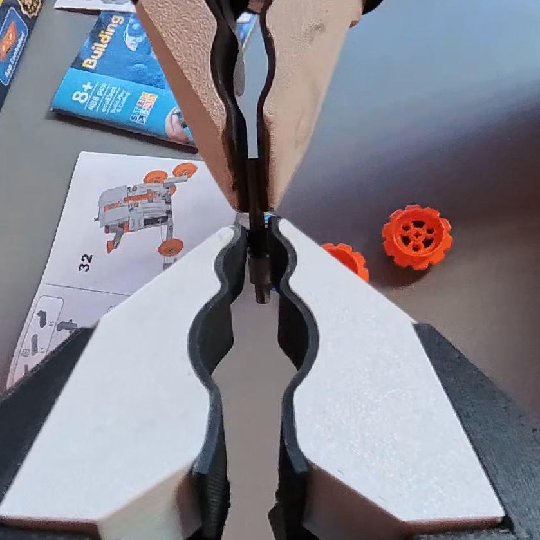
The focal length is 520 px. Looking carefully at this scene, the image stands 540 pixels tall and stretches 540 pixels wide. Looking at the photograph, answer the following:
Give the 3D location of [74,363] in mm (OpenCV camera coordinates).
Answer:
(-33, 16, 87)

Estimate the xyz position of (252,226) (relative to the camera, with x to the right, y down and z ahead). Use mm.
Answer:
(-5, -12, 147)

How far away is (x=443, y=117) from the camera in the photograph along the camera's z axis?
34.4 centimetres

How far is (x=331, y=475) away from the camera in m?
0.07

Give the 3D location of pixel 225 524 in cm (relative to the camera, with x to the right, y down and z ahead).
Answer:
(-2.5, 14.3, 28.9)

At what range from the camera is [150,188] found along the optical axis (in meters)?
0.36

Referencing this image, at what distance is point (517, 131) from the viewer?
0.33 m

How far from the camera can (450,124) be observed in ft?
1.12

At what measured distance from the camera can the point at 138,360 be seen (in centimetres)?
8.8

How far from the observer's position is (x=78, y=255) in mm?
350

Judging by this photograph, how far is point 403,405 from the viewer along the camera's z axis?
79 mm

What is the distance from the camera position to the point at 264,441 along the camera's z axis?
30.0 cm
